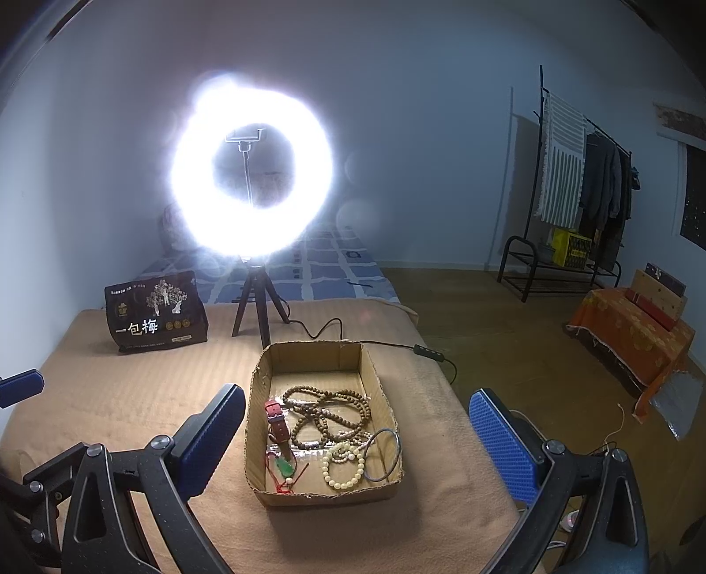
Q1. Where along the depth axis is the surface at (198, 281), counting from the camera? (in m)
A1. The surface at (198, 281) appears at a camera distance of 0.815 m.

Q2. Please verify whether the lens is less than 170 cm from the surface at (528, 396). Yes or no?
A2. Yes

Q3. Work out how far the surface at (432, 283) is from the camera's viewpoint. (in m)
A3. The surface at (432, 283) is at a depth of 1.736 m.

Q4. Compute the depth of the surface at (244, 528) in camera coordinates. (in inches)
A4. The surface at (244, 528) lies at roughly 8.6 in from the camera.

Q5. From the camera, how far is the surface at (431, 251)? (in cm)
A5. The surface at (431, 251) has a depth from the camera of 194.1 cm.

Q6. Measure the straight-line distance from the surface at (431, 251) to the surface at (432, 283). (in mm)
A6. As the crow flies, the surface at (431, 251) to the surface at (432, 283) is 334 mm.

